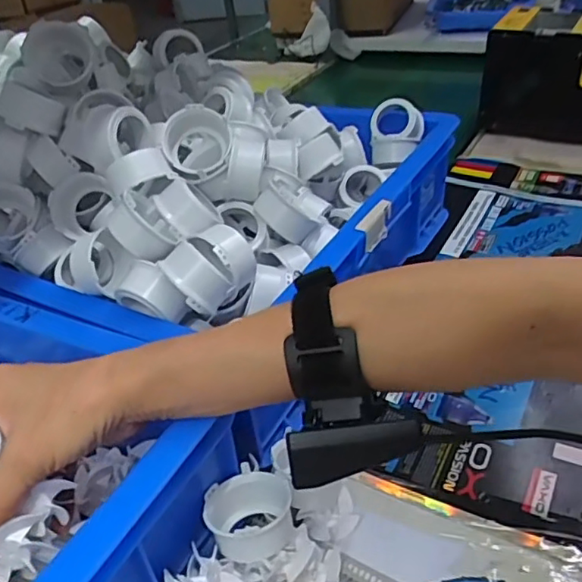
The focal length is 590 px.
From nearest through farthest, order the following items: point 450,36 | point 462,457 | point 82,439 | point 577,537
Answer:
point 82,439, point 577,537, point 462,457, point 450,36

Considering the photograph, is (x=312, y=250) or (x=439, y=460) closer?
(x=439, y=460)

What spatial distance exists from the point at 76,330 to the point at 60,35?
0.254 m

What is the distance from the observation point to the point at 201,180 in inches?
17.94

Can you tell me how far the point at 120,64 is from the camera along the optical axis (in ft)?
2.032

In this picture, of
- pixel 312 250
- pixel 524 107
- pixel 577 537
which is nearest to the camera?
pixel 577 537

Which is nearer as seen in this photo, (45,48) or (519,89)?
(45,48)

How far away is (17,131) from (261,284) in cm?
21.9

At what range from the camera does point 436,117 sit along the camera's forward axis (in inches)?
24.35

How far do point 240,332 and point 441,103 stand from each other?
1.111m

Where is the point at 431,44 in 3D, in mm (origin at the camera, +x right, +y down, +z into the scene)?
(280, -491, 1177)

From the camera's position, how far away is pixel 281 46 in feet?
4.319

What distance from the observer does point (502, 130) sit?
837 mm

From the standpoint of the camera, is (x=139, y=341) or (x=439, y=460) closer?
(x=139, y=341)

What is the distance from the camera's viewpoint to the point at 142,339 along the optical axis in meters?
0.386

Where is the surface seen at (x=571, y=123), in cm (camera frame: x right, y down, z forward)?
(36.9, -22.0, 77.9)

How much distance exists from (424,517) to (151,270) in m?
0.248

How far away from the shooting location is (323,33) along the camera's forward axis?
4.015ft

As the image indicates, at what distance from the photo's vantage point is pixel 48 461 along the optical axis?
0.955 feet

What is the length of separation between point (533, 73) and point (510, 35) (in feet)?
0.197

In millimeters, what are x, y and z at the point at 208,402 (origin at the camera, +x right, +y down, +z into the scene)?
(-42, 57, 304)

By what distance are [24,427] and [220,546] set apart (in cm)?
13.9

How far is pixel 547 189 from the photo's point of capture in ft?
2.380
